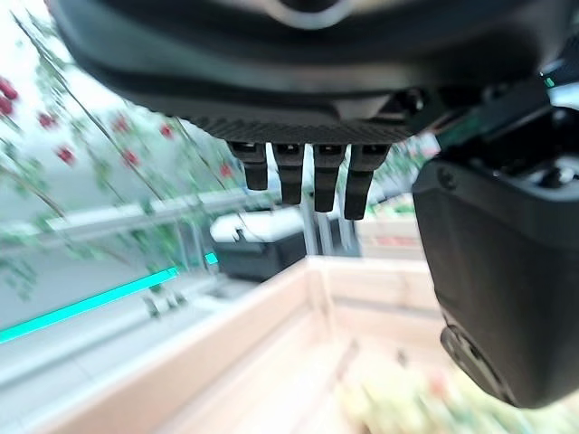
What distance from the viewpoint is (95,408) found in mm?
187

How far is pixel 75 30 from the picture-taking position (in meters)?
0.043

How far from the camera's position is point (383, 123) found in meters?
0.062

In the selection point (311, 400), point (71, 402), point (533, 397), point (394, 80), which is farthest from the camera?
point (311, 400)

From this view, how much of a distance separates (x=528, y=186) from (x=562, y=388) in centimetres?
6.1

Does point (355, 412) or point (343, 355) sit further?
point (343, 355)

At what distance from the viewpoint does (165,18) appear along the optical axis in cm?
4.1

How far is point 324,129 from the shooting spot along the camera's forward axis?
67mm

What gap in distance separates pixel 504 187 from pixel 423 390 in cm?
24.2

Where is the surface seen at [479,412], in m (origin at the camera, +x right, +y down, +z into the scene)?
(0.133, 0.140, 0.205)

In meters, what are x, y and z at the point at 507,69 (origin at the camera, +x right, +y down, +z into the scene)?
(0.034, -0.026, 0.045)

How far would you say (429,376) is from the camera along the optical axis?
0.245 meters

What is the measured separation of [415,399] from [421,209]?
0.221 meters

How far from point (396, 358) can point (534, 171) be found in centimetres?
32.8

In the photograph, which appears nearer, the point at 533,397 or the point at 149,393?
the point at 533,397

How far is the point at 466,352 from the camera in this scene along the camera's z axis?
0.091 metres

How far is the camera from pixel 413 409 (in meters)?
0.219

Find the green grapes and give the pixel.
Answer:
(397, 399)
